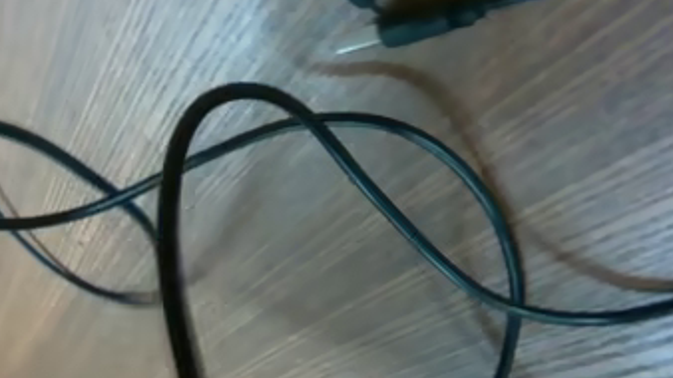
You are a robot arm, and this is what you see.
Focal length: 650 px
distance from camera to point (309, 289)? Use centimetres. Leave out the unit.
22.6

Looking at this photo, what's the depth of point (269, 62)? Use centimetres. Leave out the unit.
18.2

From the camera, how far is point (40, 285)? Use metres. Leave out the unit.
0.348

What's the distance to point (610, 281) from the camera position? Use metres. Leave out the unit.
0.168

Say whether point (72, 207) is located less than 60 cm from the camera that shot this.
yes

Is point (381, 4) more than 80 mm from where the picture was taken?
yes

